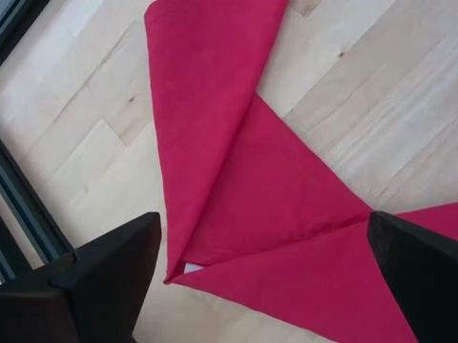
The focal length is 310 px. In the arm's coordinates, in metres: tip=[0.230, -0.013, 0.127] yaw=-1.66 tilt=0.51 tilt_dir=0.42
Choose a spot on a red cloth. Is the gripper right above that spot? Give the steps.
Red cloth: pixel (267, 215)
Spot straight below the gripper: (299, 215)
Error right in the picture ≈ -0.025 m
Error up in the picture ≈ -0.001 m
Picture right, in the arm's axes = (cos(yaw), sin(yaw)) = (cos(-1.66), sin(-1.66)) = (-0.089, -0.996)
Picture up, in the arm's axes = (-sin(yaw), cos(yaw)) = (0.996, -0.089)
Move = error right × picture right + error up × picture up = -0.025 × (-0.089, -0.996) + (-0.001) × (0.996, -0.089) = (0.001, 0.025) m
Goal = tip + move = (0.230, -0.013) + (0.001, 0.025) = (0.231, 0.012) m
Distance to move = √(0.001² + 0.025²) = 0.025 m
Lined up (within 0.02 m)? 0.025 ≥ 0.02, so no
